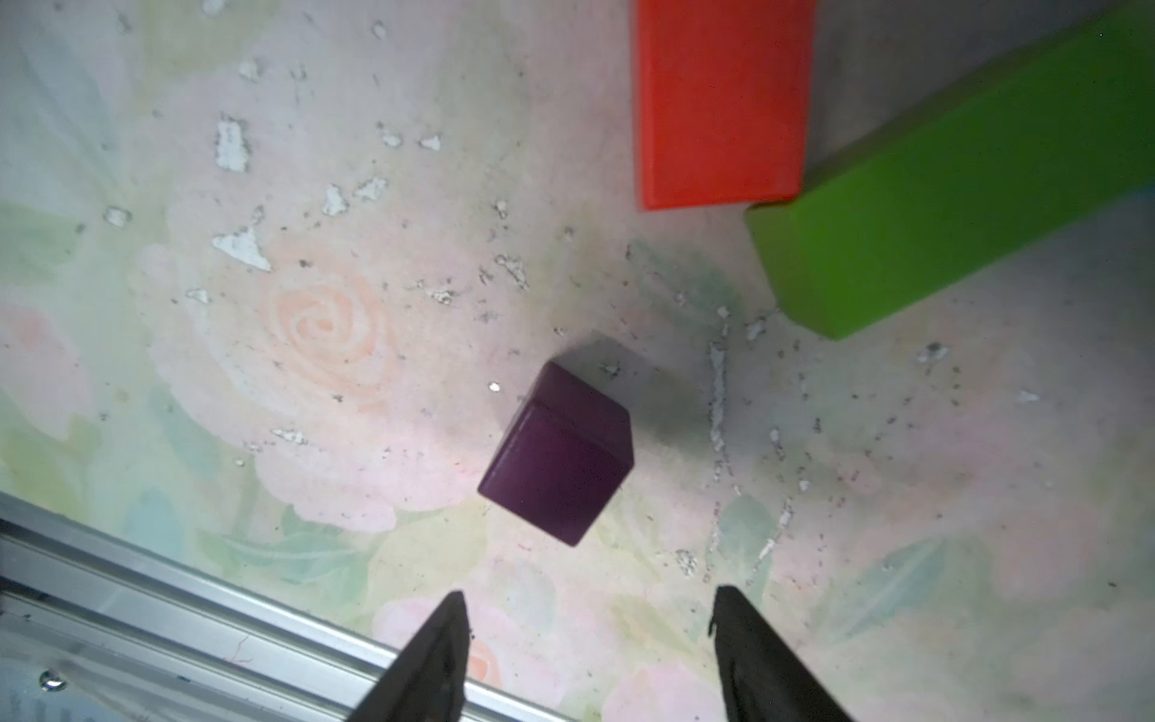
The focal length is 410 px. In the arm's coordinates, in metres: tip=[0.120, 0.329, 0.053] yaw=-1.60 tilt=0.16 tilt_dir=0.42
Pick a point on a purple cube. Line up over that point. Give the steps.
Purple cube: at (563, 462)
Spot straight below the gripper: (590, 492)
Gap right in the picture ≈ -0.005 m
Gap up in the picture ≈ 0.028 m
Picture right, in the arm's axes = (cos(yaw), sin(yaw)) = (cos(-1.60), sin(-1.60)) = (-0.029, -1.000)
Picture up, in the arm's axes = (-sin(yaw), cos(yaw)) = (1.000, -0.029)
Move = gap right × picture right + gap up × picture up = -0.005 × (-0.029, -1.000) + 0.028 × (1.000, -0.029) = (0.028, 0.004) m
Target = tip + move = (0.120, 0.329) + (0.028, 0.004) = (0.148, 0.333) m
Length of the move = √(0.028² + 0.004²) = 0.028 m
Lined up already (within 0.02 m)? 0.028 ≥ 0.02, so no
